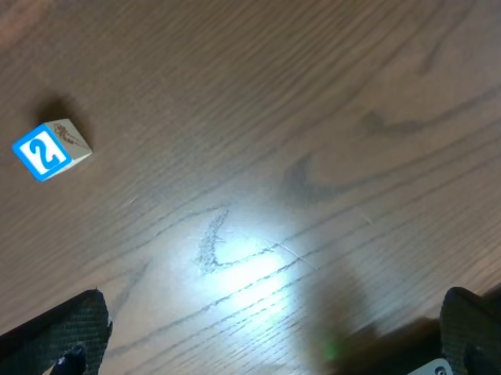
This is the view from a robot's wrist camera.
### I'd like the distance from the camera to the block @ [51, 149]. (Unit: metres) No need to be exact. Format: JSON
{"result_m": 0.23}

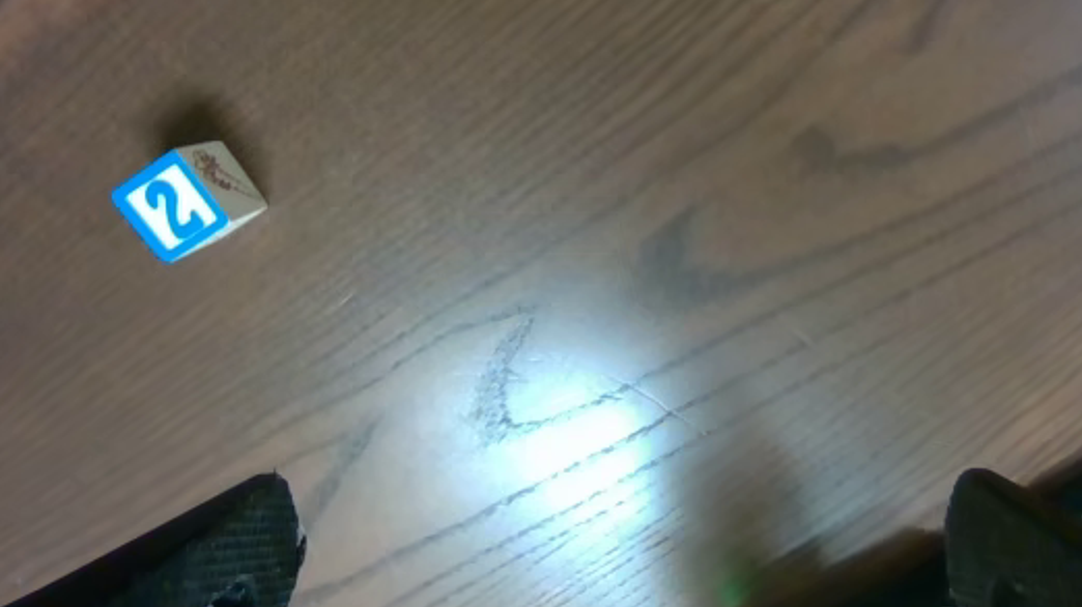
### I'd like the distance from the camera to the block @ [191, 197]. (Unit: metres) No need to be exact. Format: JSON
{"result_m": 0.23}

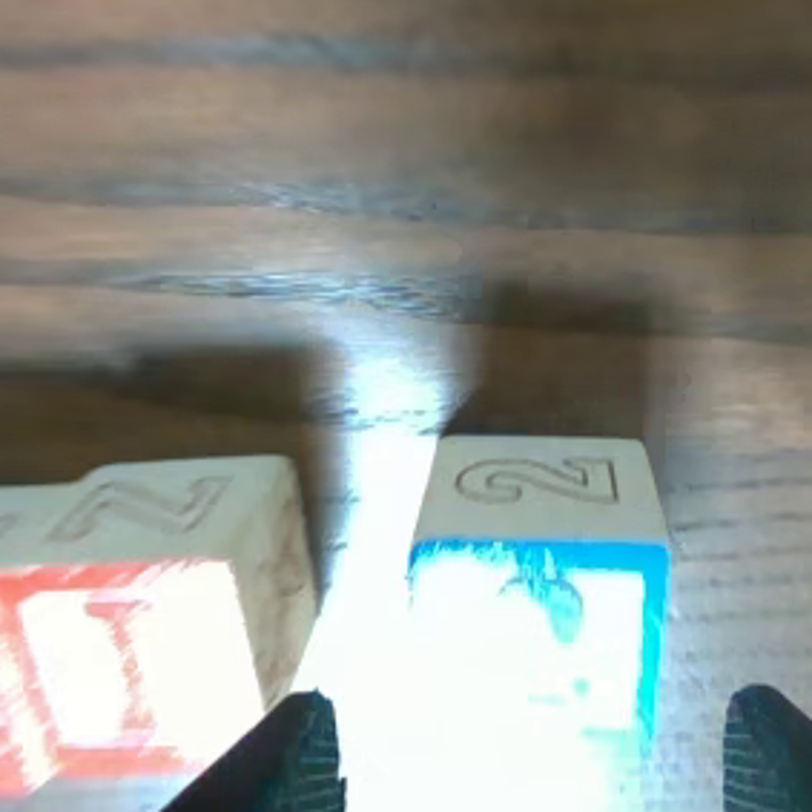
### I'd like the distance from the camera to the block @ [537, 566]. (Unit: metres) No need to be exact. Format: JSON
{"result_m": 0.10}

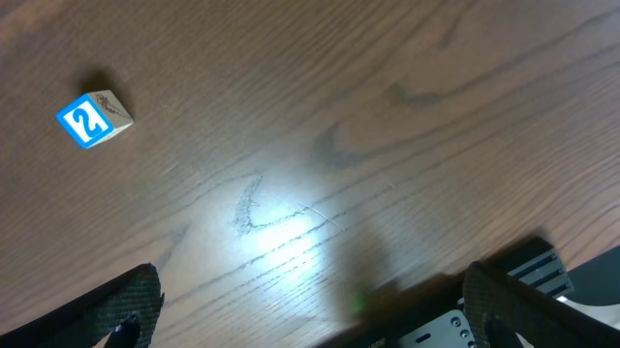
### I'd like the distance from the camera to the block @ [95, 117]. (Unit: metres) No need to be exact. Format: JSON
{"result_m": 0.22}

